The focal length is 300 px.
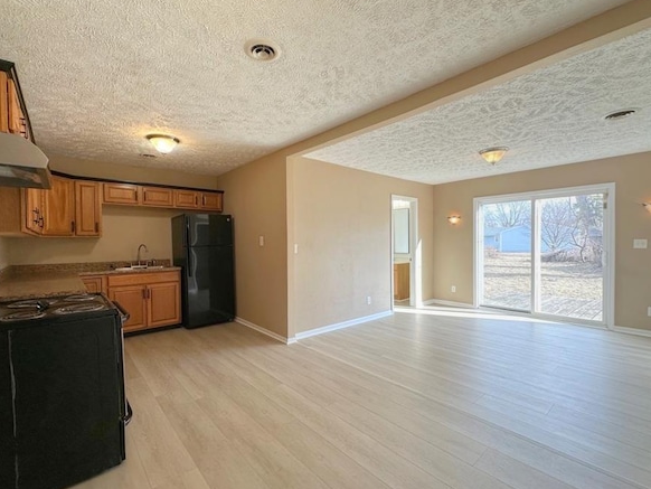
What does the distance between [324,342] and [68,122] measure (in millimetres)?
3661

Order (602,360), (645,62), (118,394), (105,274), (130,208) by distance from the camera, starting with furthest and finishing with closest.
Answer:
(130,208), (105,274), (602,360), (645,62), (118,394)

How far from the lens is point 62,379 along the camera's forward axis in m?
1.58

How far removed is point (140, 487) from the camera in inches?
61.5

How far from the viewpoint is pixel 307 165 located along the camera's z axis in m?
4.16

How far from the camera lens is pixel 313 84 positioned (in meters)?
2.30

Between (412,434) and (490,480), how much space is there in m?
0.50

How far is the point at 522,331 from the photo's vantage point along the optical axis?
14.1ft

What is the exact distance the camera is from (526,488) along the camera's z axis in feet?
5.15

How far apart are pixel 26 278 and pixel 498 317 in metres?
6.72

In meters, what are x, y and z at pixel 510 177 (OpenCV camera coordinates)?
(3.26, -1.18, 5.43)

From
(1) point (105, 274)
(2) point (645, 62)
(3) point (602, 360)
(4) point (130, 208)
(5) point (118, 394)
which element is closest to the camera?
(5) point (118, 394)

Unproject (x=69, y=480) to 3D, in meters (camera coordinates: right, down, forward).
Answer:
(-1.42, 1.30, 1.57)

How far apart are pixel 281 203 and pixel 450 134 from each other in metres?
2.14

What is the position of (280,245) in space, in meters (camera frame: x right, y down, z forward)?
(-0.61, 0.02, 3.93)

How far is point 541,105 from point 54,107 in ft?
14.0

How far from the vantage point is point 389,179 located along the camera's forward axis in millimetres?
5501

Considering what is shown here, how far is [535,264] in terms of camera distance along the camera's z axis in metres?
5.13

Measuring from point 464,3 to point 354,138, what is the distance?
1781 mm

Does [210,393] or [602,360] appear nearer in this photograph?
[210,393]

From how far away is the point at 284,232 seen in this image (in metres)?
3.86

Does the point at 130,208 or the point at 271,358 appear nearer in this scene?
the point at 271,358
